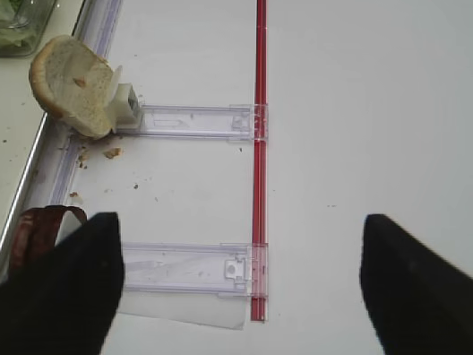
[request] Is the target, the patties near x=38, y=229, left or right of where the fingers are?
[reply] left
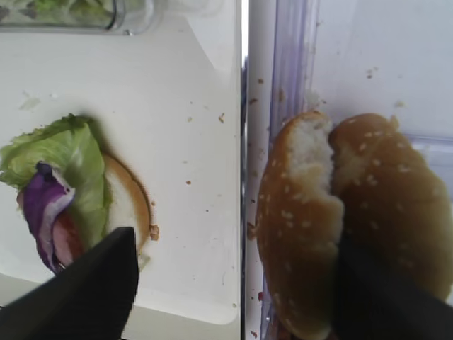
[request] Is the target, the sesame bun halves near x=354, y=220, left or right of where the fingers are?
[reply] right
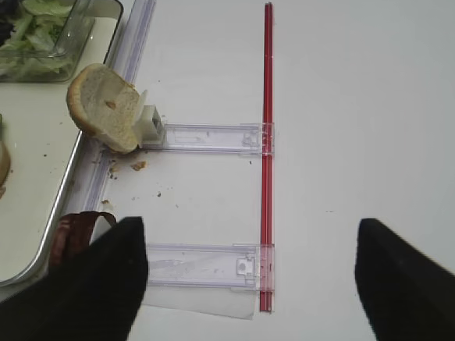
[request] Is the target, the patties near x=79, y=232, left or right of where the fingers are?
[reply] left
